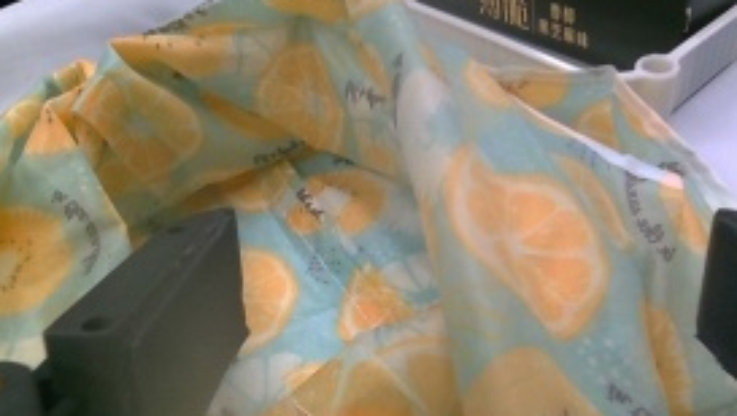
<question>I want to know how far point [476, 260] is from the camera. Tell me briefly.</question>
<answer>3.6 in from the camera.</answer>
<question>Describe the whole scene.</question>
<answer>A crumpled, thin sheet or bag printed with orange slices on a pale blue-green background fills most of the view. Dark gripper jaws show at the left and right edges. Behind it are a white plastic edge and a black item with gold and pale Chinese characters.</answer>
<question>Camera distance of the patterned bag at pixel [387, 284]? Tell me briefly.</question>
<answer>Roughly 7.8 in.</answer>
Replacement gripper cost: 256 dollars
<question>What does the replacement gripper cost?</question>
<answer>256 dollars</answer>
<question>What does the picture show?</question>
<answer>It shows a close-up of crumpled fruit-patterned material between a gripper's dark jaws, with a black printed item behind it.</answer>
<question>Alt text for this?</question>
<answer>Crumpled citrus-print material between dark gripper jaws.</answer>
